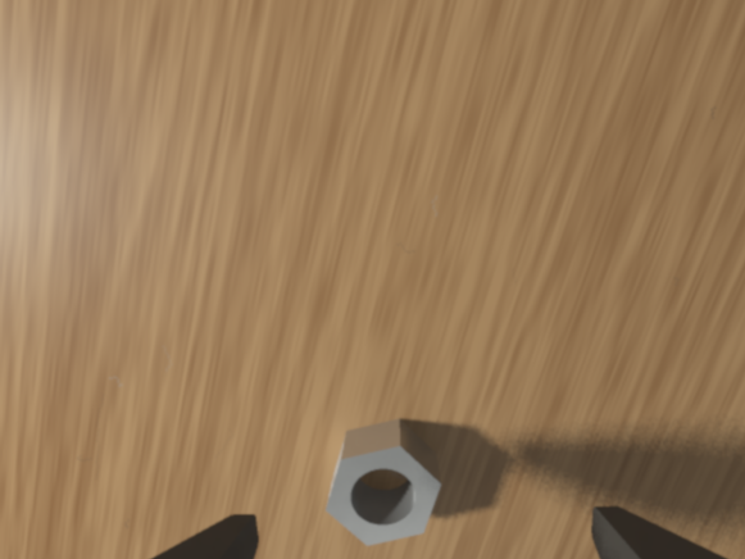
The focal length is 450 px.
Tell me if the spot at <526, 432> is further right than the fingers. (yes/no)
Yes.
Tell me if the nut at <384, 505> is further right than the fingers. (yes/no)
No.
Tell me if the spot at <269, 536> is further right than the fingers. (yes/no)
No.
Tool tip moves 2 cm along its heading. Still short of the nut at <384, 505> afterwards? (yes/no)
Yes.
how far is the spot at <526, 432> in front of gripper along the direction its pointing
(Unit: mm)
Around 50 mm.
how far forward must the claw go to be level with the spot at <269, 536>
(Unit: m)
Around 0.046 m.
